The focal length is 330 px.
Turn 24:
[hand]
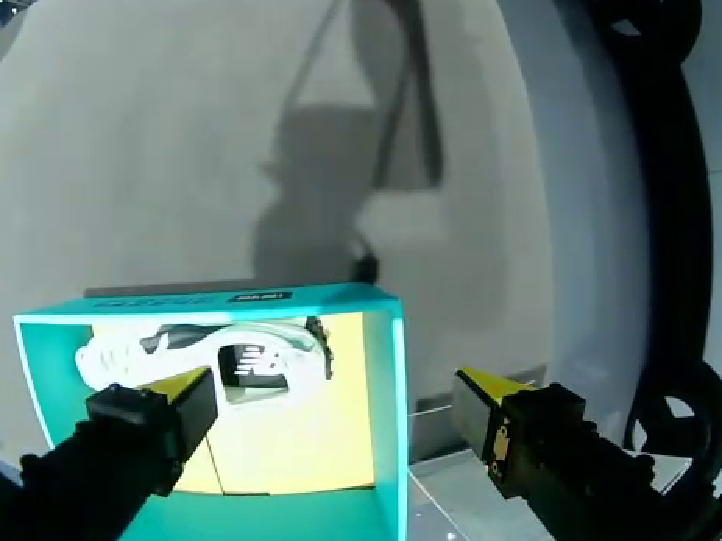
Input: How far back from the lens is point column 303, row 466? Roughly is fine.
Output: Estimated at 15 inches.
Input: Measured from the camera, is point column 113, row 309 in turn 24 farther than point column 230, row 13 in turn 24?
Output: no
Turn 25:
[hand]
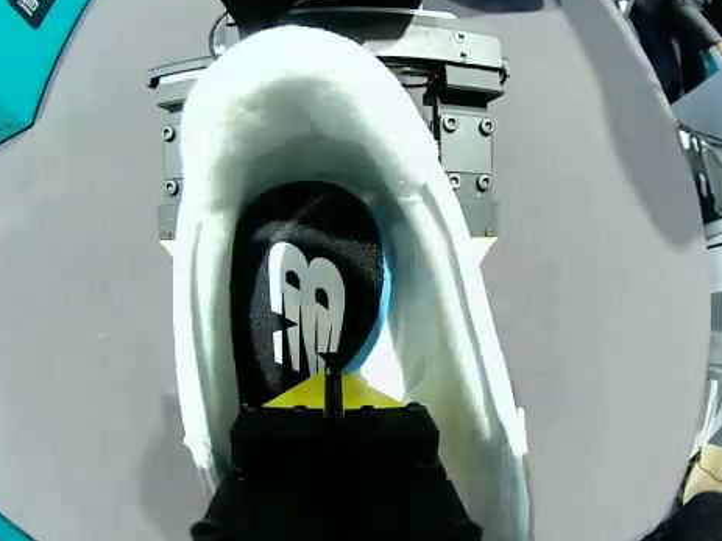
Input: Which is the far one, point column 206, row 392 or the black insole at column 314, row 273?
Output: The black insole at column 314, row 273 sits farther back.
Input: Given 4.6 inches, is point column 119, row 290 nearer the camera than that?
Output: no
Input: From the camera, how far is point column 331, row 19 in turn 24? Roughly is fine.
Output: Looks like 14 inches.
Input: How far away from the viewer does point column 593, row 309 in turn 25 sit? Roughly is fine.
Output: Roughly 7 inches.
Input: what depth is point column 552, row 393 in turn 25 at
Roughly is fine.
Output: Maybe 6 inches.
